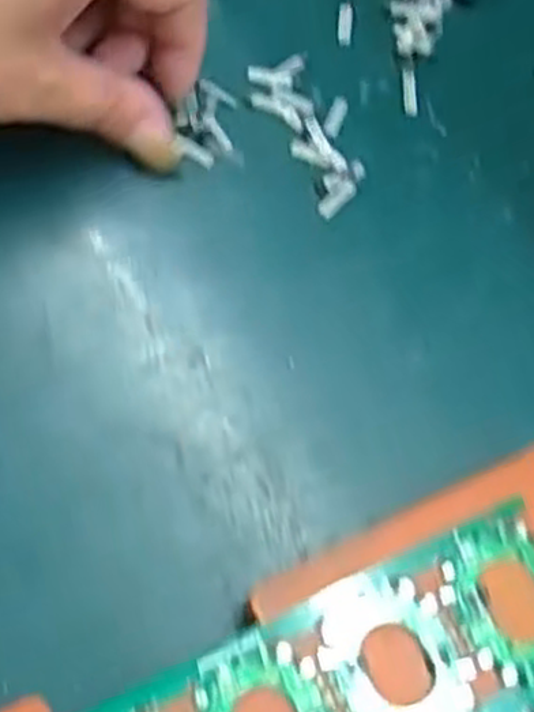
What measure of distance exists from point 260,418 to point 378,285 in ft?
0.18

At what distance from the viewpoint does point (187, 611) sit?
0.25 m

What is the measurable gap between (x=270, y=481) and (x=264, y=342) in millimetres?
43

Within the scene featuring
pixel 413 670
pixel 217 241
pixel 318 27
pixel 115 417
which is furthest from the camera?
pixel 318 27

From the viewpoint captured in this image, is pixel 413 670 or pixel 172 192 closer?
pixel 413 670

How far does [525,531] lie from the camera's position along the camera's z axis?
0.26 metres

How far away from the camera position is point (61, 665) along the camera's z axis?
0.796 ft

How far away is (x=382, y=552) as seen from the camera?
252mm

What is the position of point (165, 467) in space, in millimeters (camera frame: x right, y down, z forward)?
(-28, 30, 270)

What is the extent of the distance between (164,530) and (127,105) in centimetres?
12.5

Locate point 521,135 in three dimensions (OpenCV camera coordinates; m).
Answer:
(0.082, -0.072, 0.328)

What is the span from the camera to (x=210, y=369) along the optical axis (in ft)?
0.94

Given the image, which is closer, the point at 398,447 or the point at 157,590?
the point at 157,590

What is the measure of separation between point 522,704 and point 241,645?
2.61 inches

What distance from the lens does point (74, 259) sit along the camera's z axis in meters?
0.29

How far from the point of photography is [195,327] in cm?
29.0

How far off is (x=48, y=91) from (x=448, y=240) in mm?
129

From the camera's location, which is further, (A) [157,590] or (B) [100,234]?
(B) [100,234]

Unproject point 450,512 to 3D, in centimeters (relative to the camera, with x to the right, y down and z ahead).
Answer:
(4.6, 3.9, 25.9)

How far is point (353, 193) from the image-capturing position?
1.023ft

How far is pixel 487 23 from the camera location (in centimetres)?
34.5

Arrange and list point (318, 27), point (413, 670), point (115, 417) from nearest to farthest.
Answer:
1. point (413, 670)
2. point (115, 417)
3. point (318, 27)

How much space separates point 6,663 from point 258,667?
0.06 meters
